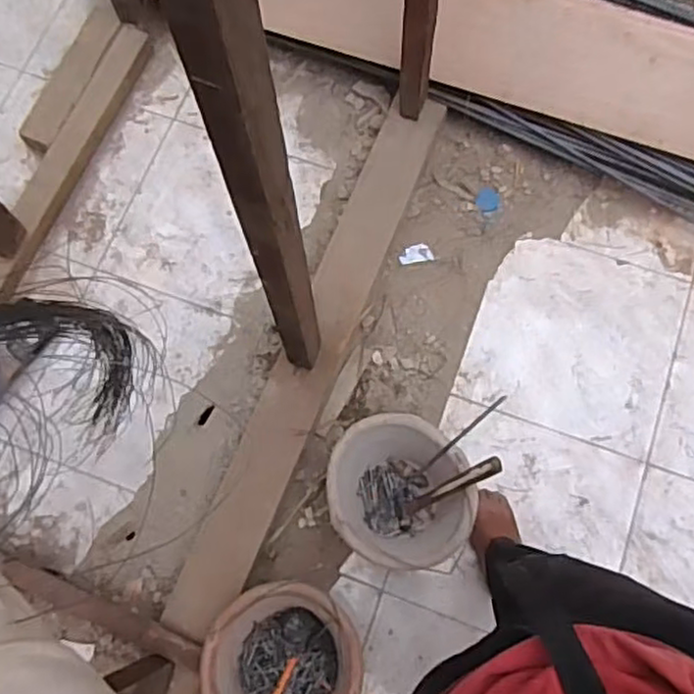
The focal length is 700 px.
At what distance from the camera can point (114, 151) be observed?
1.558 m

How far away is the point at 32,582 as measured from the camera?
4.078 ft

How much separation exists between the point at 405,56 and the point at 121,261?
71.1 centimetres

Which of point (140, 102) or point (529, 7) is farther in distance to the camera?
point (140, 102)

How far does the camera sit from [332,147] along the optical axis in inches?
60.63

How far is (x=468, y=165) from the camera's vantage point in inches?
60.01

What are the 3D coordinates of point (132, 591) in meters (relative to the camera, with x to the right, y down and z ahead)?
(-0.395, 0.451, 1.287)

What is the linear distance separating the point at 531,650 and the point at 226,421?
1.004 m

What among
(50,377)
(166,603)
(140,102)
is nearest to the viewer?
(166,603)

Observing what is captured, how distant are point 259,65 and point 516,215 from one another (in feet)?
3.271

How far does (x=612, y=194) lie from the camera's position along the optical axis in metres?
1.495

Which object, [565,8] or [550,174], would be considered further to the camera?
[550,174]

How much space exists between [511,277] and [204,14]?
1.042 meters

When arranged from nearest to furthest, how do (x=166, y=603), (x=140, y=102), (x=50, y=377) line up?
(x=166, y=603), (x=50, y=377), (x=140, y=102)

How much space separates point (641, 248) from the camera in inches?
57.59

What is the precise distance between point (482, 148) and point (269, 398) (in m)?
0.727

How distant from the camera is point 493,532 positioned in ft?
4.215

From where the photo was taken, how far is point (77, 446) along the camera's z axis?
137.1 cm

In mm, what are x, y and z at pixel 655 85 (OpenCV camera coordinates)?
(600, -508, 1356)

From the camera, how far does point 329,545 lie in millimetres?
1312

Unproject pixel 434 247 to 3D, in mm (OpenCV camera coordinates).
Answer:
(187, -212, 1484)

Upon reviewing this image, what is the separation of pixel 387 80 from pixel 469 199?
0.328 m
